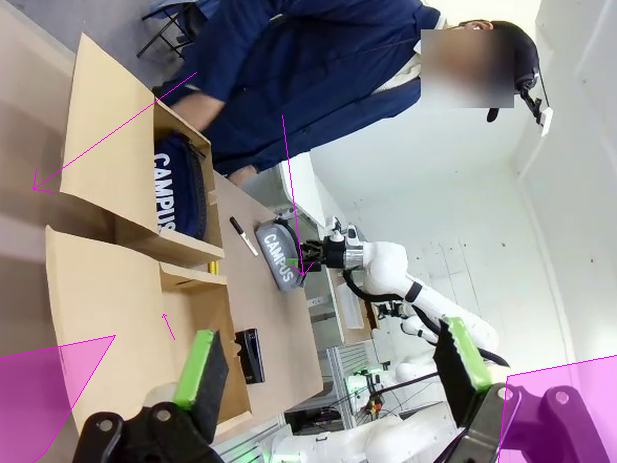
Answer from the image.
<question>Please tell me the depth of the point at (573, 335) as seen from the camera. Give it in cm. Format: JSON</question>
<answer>{"value_cm": 285.8}</answer>
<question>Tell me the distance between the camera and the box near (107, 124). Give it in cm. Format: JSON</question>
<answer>{"value_cm": 41.5}</answer>
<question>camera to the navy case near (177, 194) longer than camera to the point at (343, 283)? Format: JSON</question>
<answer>{"value": false}</answer>
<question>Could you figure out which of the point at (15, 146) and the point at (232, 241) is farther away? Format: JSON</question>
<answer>{"value": "point at (232, 241)"}</answer>
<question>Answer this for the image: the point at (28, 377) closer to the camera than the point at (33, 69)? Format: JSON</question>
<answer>{"value": true}</answer>
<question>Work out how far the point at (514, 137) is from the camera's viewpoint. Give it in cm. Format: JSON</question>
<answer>{"value_cm": 321.4}</answer>
